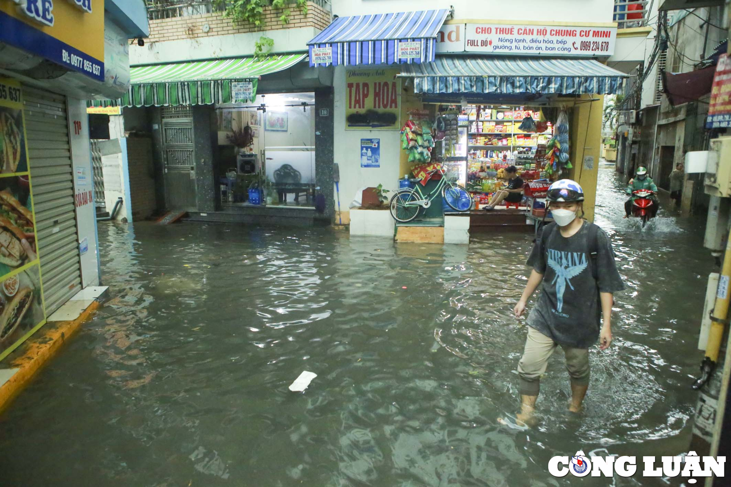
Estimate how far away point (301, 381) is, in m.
4.31
